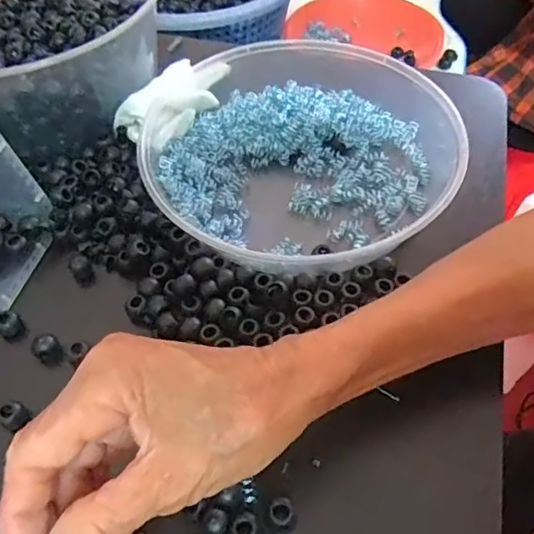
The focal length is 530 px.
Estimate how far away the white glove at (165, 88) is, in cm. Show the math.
Edges: (113, 122), (230, 68)
True span ≈ 10.5 cm
Apparent span = √((230 − 113)² + (122 − 68)²) = 129 px
Depth = focal length × true span / apparent span = 530 × 10.5 / 129 = 43.1 cm
